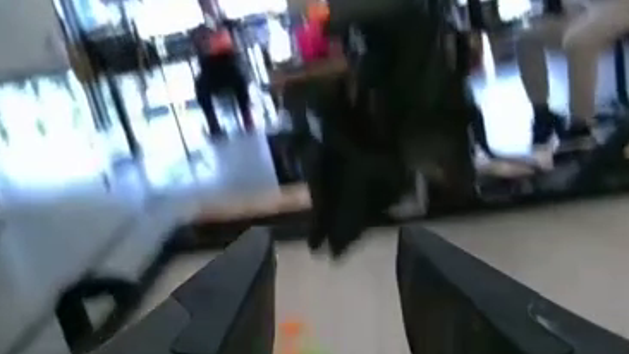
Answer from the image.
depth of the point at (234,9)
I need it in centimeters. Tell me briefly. Maybe 388.6 centimetres.
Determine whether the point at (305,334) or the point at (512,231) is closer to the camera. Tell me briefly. The point at (305,334) is the nearer one.
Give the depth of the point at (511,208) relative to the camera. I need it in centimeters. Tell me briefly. The point at (511,208) sits about 64.6 centimetres away.
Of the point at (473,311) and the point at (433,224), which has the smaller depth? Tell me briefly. Looks like the point at (473,311).
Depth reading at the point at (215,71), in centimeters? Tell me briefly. I'd say 389.1 centimetres.
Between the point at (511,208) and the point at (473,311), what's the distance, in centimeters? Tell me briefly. Somewhere around 60.7 centimetres.
